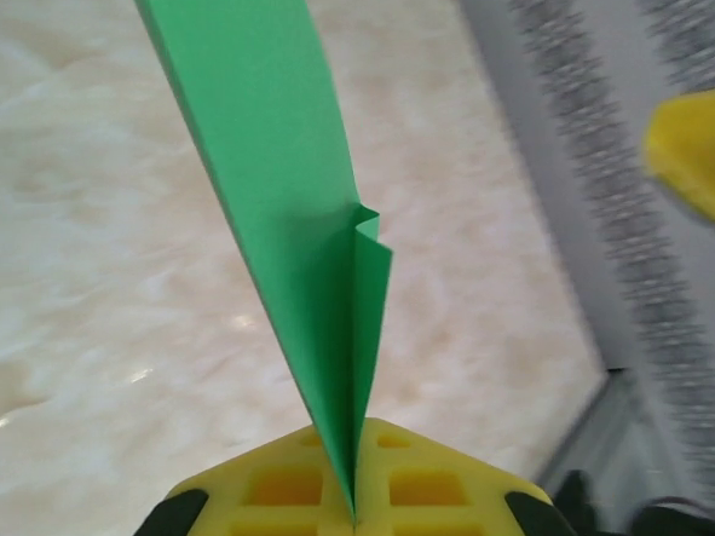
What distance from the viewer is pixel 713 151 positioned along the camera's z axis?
0.553 feet

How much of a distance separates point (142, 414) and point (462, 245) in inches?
13.35

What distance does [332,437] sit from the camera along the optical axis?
6.3cm

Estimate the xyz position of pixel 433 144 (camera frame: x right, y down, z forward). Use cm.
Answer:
(8.0, -12.9, 49.8)

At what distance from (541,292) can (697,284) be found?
0.194 m

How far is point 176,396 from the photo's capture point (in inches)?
10.79

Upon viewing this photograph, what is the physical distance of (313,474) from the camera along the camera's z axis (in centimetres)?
7.0

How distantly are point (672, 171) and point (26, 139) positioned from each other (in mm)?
306

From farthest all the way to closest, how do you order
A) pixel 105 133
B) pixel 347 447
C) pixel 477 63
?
pixel 477 63
pixel 105 133
pixel 347 447

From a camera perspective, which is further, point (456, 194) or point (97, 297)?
point (456, 194)

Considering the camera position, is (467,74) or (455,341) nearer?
(455,341)

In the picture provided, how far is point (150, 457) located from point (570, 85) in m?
0.604

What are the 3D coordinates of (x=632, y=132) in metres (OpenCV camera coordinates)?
(0.328, -0.162, 0.566)

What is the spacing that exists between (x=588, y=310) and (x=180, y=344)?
0.551 metres

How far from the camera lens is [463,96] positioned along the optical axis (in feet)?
1.843

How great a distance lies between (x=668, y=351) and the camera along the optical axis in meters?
0.628

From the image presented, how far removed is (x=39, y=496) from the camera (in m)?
0.223

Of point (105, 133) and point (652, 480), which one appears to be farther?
point (652, 480)

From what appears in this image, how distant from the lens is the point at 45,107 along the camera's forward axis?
262 mm

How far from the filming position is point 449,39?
1.876 ft

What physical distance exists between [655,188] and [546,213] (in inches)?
5.14

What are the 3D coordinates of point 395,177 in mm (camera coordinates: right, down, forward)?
(35, -85, 445)

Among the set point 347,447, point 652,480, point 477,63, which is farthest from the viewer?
point 652,480
